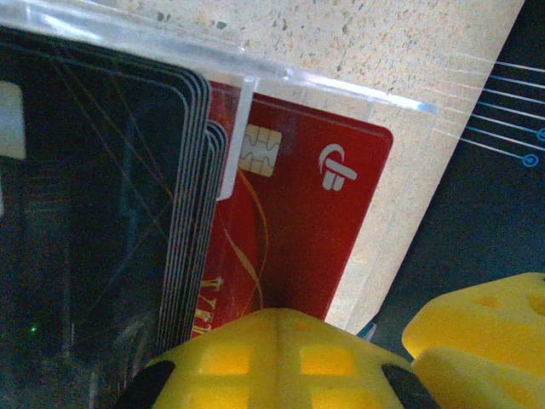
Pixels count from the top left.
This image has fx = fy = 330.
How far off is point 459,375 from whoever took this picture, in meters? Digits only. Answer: 0.058
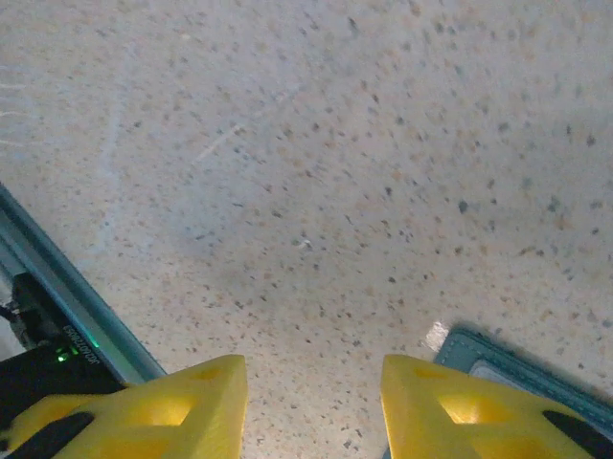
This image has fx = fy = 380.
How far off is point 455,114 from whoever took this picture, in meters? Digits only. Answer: 0.128
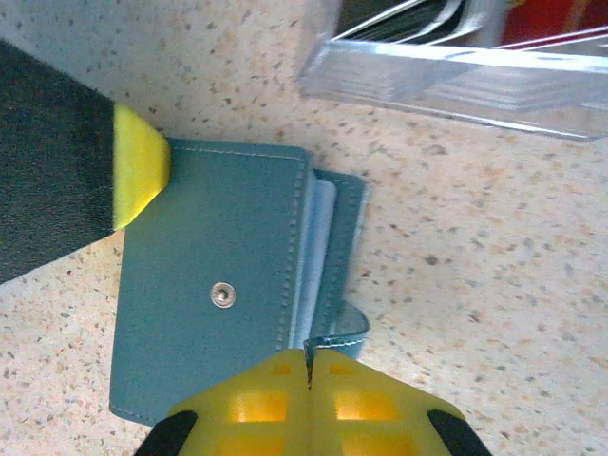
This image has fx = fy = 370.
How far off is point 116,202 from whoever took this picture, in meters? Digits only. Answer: 0.103
